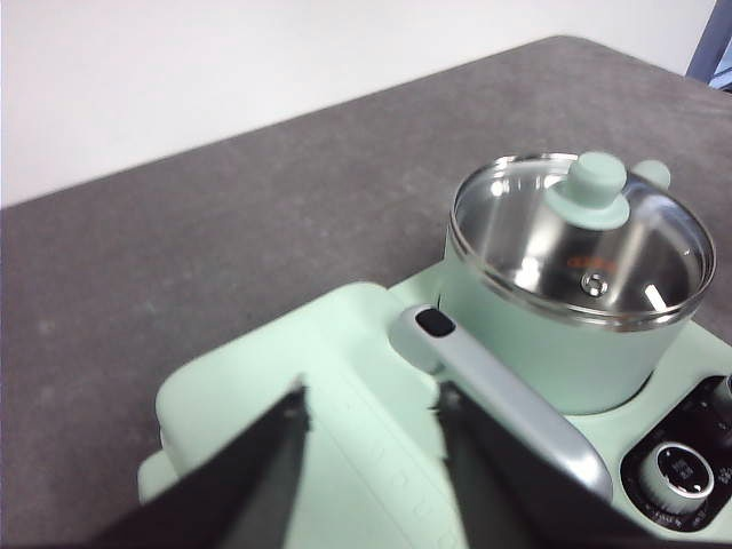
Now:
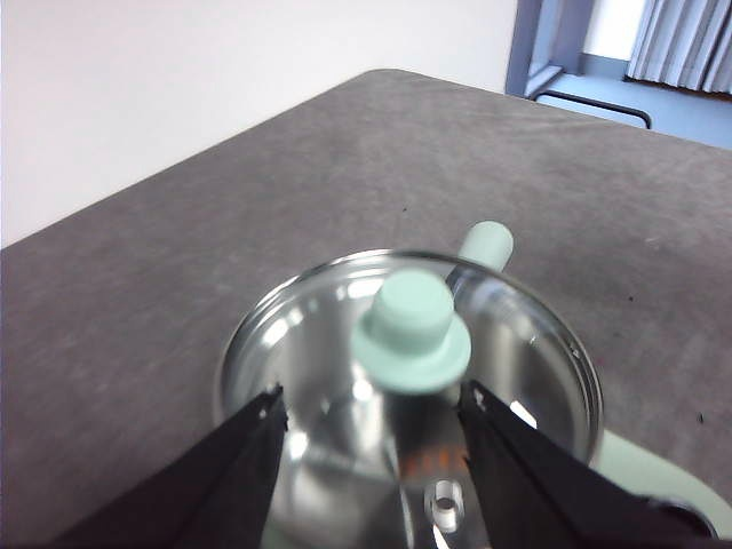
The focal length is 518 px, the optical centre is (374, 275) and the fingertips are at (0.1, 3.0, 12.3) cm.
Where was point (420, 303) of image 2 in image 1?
[605, 168]
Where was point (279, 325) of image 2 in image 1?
[495, 187]
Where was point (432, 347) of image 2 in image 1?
[604, 205]
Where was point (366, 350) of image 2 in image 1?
[557, 201]
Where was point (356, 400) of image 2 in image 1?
[529, 255]
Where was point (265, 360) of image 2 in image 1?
[482, 210]
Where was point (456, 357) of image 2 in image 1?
[618, 215]
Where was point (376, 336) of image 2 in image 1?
[565, 193]
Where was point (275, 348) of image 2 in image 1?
[489, 203]
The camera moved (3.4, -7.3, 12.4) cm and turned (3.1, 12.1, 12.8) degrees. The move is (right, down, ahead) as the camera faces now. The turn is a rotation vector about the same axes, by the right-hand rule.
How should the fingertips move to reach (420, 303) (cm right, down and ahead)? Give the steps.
Match in image 1: (605, 168)
Lens distortion: small
Corrected for the turn = (605, 168) rotated by (-3.1, -12.1, -12.8) degrees = (459, 169)
Shift in y = 169 - 303 = -134 px
Pixels from centre = 169 - 275 = -106 px
Depth = (focal length · move down - pixels from centre · move ahead) / shift = (518 · (-7.3) - (-106) · 12.4) / (-134) = (-3781.4 - (-1314.4)) / (-134) = -2467 / (-134) = 18.4 cm
Right of the camera = (x - centre x) · depth / focal length = (420 - 374) · 18.4 / 518 = 1.6 cm
Down from the camera = (y - centre y) · depth / focal length = (303 - 275) · 18.4 / 518 = 1.0 cm
From the fingertips = (right, down, depth) - fingertips = (1.6, 1.0, 18.4) - (0.1, 3.0, 12.3) = (1.5, -2.0, 6.1) cm
Between the fingers? no
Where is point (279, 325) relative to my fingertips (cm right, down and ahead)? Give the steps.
Match in image 1: (495, 187)
Lens distortion: small
Corrected for the turn = (495, 187) rotated by (-3.1, -12.1, -12.8) degrees = (365, 205)
Shift in y = 205 - 325 = -120 px
Pixels from centre = 205 - 275 = -70 px
Depth = (focal length · move down - pixels from centre · move ahead) / shift = (518 · (-7.3) - (-70) · 12.4) / (-120) = (-3781.4 - (-868)) / (-120) = -2913.4 / (-120) = 24.3 cm
Right of the camera = (x - centre x) · depth / focal length = (279 - 374) · 24.3 / 518 = -4.5 cm
Down from the camera = (y - centre y) · depth / focal length = (325 - 275) · 24.3 / 518 = 2.3 cm
From the fingertips = (right, down, depth) - fingertips = (-4.5, 2.3, 24.3) - (0.1, 3.0, 12.3) = (-4.6, -0.7, 12.0) cm
Between the fingers? no
